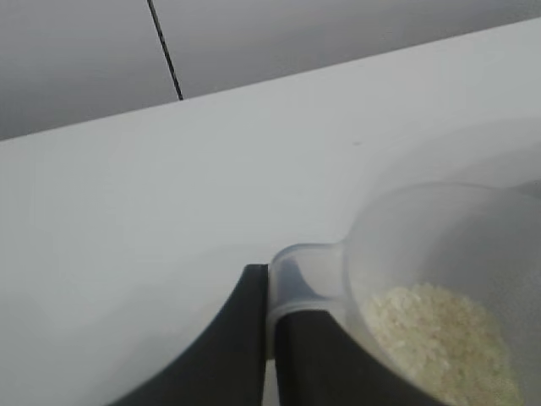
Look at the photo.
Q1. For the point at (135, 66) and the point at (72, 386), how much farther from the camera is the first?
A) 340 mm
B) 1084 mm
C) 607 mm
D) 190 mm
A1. D

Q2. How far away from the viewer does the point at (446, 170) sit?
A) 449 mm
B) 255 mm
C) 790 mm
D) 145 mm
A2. B

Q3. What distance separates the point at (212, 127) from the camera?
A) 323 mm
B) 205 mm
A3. A

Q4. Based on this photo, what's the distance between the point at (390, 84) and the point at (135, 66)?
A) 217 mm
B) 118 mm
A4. A

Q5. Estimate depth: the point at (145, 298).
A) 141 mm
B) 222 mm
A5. B

